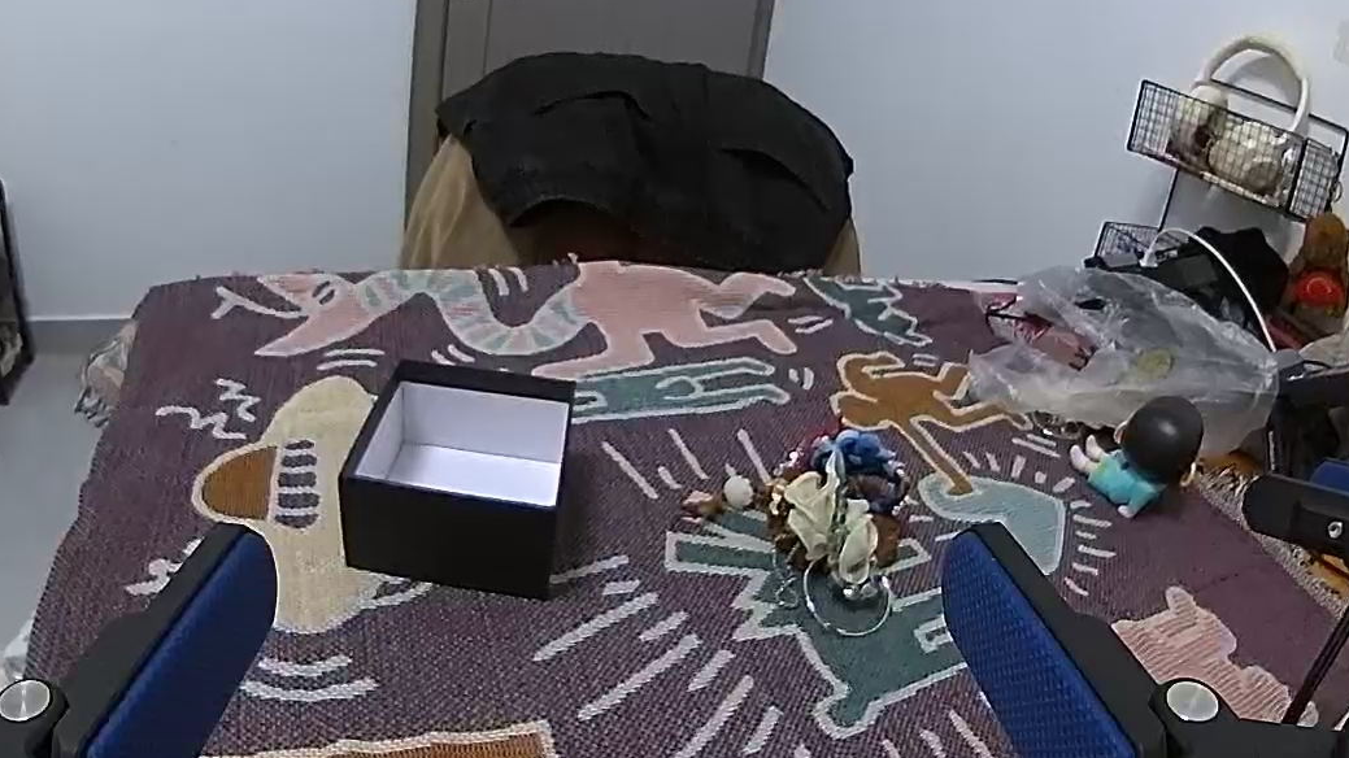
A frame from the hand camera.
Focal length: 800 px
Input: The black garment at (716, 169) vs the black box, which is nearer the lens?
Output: the black box
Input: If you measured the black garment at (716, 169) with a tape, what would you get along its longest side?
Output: 47.2 cm
